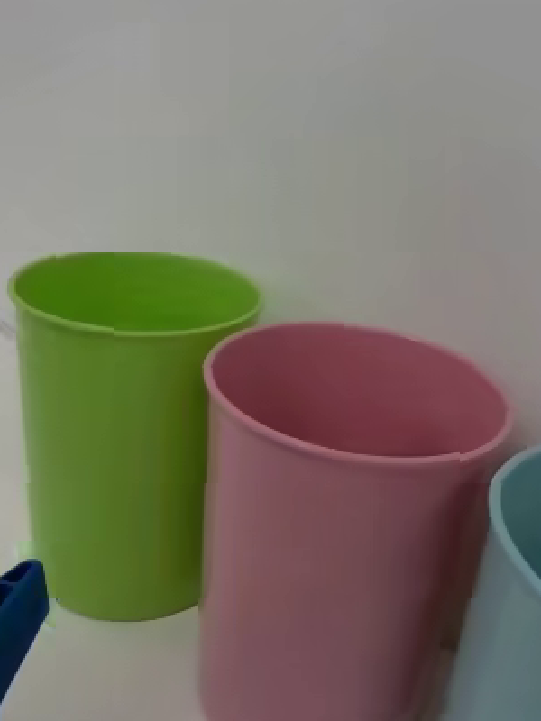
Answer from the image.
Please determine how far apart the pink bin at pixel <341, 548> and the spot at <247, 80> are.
Best guess: 14.3 inches.

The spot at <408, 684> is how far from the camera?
About 15.1 inches.

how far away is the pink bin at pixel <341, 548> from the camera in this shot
Depth: 12.8 inches.

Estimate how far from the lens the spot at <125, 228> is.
Close to 26.7 inches.

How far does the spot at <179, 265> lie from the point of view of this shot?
21.5 inches or so.

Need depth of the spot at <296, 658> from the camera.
It's about 14.2 inches away.

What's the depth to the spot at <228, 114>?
The depth is 21.7 inches.

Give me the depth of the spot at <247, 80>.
Somewhere near 20.9 inches.

